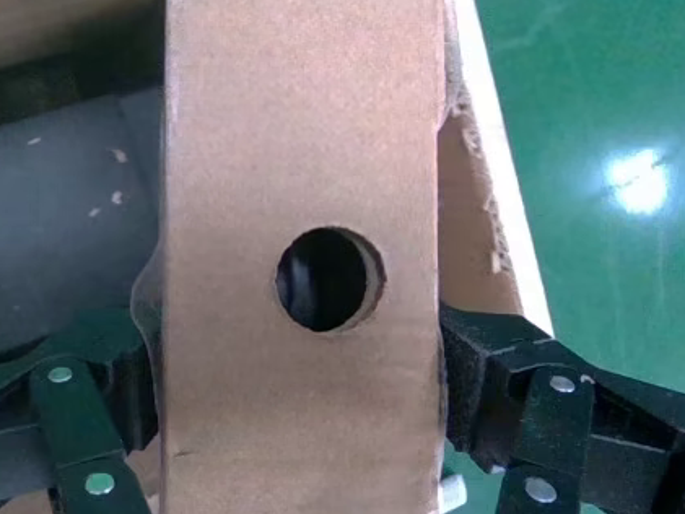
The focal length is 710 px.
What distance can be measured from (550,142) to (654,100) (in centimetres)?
12.3

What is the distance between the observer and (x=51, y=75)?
53.1cm

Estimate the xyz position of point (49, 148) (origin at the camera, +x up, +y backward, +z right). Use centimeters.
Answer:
(8.5, -53.3, -23.0)

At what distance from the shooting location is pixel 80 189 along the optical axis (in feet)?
1.792

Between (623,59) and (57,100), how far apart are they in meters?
0.524

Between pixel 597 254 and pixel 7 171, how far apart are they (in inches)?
21.81

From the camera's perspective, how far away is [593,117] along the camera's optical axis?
0.709 meters

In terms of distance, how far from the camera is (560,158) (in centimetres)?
70.2

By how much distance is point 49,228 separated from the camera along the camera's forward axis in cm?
53.9

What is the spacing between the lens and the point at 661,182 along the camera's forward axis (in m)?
0.751

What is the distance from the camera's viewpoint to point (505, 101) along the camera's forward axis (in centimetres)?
67.0

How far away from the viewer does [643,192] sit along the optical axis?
0.744 meters

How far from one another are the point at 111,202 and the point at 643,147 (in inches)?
20.26

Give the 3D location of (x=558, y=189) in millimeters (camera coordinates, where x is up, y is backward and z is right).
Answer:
(64, -706, 203)

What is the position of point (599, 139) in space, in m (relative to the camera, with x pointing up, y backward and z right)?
(0.113, -0.715, 0.243)

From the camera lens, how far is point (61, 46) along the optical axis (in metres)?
0.493

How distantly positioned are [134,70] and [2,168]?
131mm
